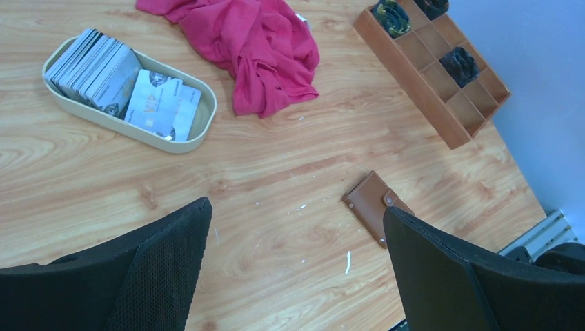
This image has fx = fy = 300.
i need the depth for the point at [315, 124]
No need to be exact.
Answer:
20 inches.
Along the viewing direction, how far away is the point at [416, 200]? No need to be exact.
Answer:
That's 21 inches.
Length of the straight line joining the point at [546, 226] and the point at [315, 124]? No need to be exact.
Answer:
Just about 24 inches.
